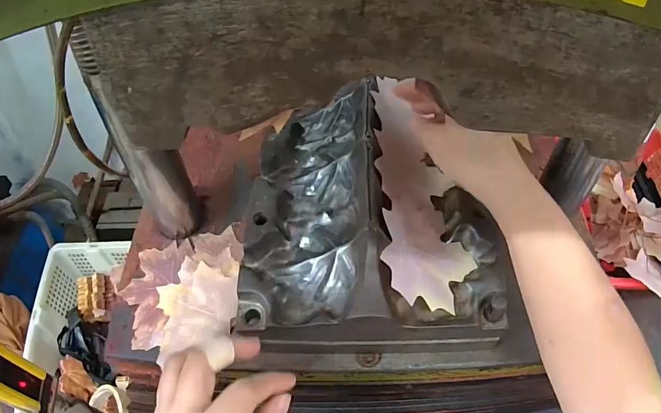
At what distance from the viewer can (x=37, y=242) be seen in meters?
0.967

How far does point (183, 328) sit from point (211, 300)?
0.036 m

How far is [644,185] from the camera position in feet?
1.746

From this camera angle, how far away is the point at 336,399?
1.144ft

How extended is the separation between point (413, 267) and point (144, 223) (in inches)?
10.95

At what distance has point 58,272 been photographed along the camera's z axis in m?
0.725

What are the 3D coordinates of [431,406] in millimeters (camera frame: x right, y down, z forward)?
(88, 181, 347)

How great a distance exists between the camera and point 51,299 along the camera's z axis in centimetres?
69.9

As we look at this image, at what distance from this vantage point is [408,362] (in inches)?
12.54

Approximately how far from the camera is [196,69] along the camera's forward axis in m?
0.124

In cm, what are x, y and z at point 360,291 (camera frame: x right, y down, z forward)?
(2.0, 5.7, 28.2)

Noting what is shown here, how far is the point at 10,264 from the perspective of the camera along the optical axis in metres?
0.901

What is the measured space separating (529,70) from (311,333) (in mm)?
243

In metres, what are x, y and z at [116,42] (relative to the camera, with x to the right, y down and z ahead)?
(-0.068, -0.052, 0.114)

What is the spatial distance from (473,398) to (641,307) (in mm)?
285

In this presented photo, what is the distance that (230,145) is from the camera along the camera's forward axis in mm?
474
